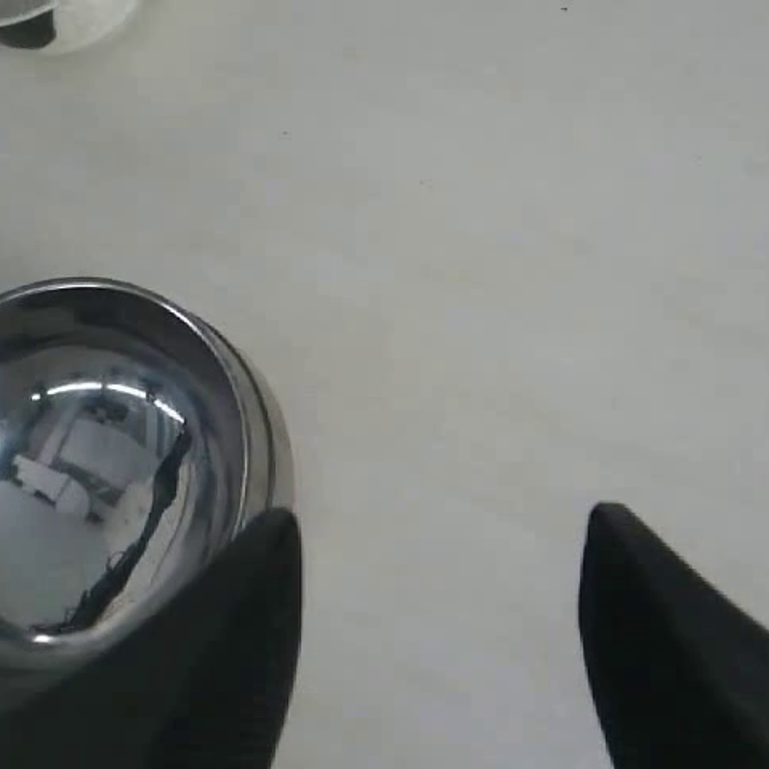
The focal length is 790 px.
With 29 cm more along my pointing direction, would I still be short of the dimpled steel bowl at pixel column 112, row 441? Answer: Nope.
how much to nudge the hand left or right for the dimpled steel bowl
Tell me briefly. Answer: 11.4 cm left or so.
